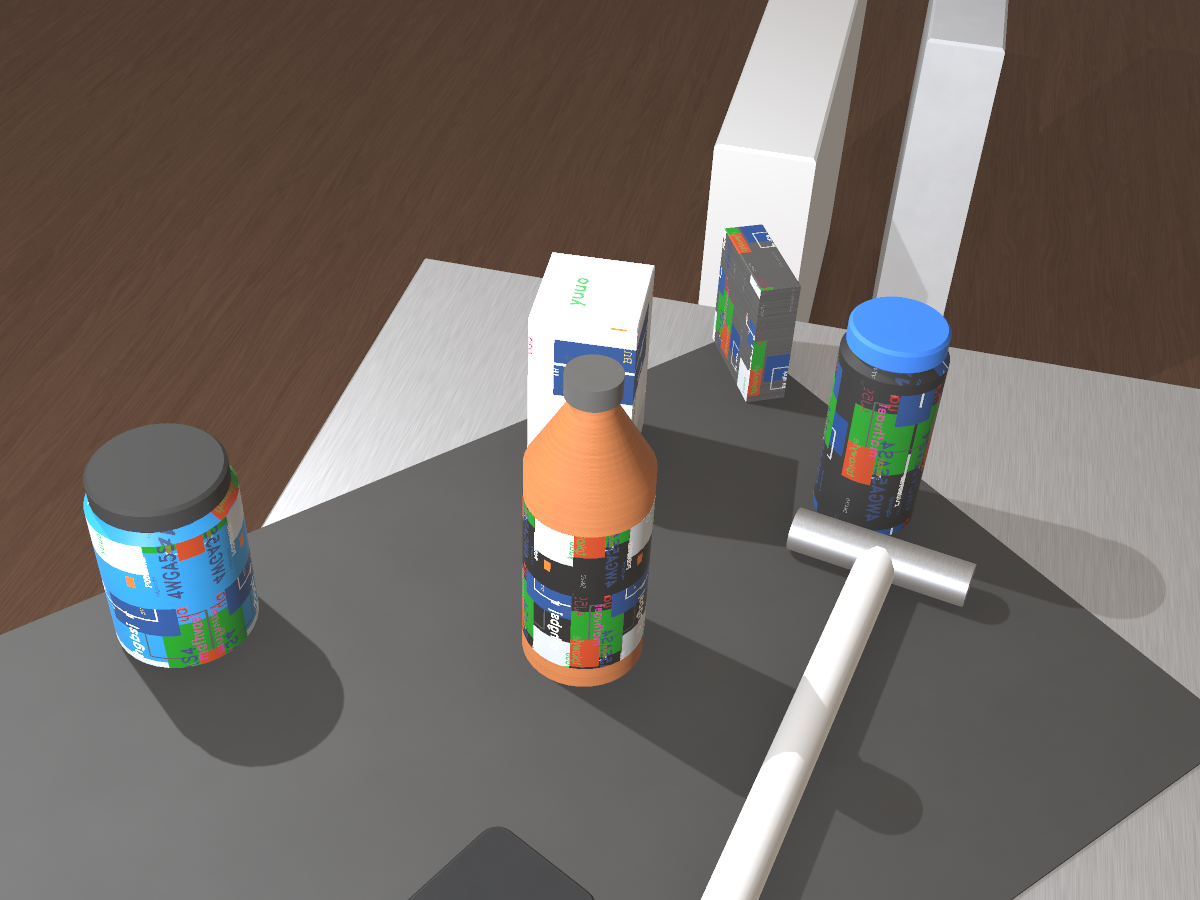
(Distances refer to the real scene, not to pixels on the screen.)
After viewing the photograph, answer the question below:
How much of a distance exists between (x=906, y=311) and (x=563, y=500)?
10.00 inches

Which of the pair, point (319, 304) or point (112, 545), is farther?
point (319, 304)

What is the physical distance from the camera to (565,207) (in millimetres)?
2862

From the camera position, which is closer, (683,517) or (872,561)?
(872,561)

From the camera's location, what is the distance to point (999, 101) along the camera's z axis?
10.744ft

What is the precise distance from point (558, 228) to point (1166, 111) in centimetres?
146.8

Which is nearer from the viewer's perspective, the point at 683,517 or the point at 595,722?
the point at 595,722

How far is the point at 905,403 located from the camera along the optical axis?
0.835m

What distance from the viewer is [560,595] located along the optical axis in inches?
30.25

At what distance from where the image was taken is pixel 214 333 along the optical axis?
250.7 centimetres

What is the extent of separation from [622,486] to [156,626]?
267mm

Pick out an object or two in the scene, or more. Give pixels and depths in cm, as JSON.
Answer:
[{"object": "box", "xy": [755, 312], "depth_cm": 96.5}, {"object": "bottle", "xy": [587, 531], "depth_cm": 73.4}]

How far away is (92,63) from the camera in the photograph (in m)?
3.247

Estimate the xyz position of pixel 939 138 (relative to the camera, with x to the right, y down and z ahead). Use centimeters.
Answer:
(44.0, -40.4, 188.7)

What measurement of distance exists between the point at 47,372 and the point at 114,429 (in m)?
0.202

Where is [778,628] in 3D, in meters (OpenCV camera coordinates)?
(0.104, 0.104, 0.852)

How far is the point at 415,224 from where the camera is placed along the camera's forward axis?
2.795 m

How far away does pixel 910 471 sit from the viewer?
87.5cm
